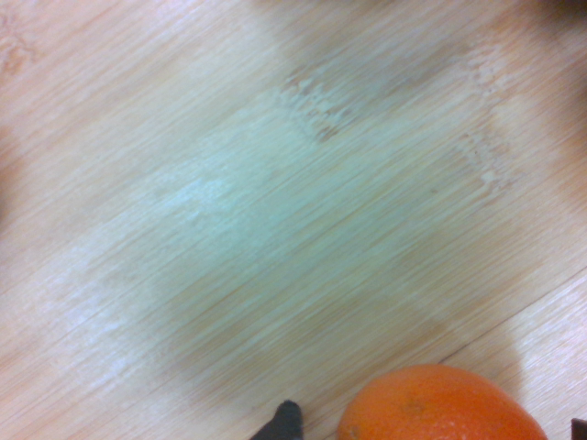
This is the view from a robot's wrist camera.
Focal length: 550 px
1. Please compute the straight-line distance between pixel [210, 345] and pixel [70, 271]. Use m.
0.045 m.
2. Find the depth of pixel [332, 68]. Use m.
0.162 m.
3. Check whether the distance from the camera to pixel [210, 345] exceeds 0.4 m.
Nope.
